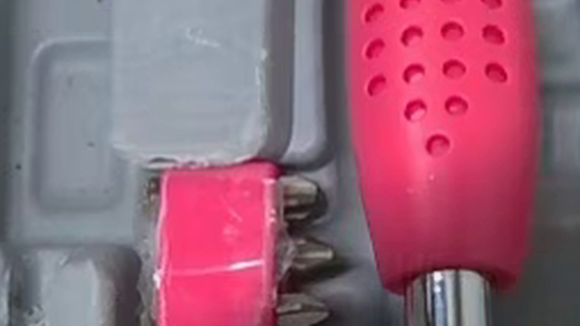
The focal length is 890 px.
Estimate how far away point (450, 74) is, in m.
0.10
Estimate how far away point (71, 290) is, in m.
0.13
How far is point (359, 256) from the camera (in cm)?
12.3
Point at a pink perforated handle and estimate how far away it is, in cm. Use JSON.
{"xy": [437, 19], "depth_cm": 10.3}
